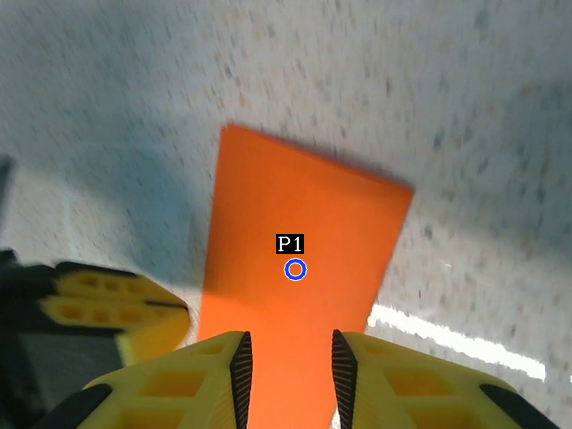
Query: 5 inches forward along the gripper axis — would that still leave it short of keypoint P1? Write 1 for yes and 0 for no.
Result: 0
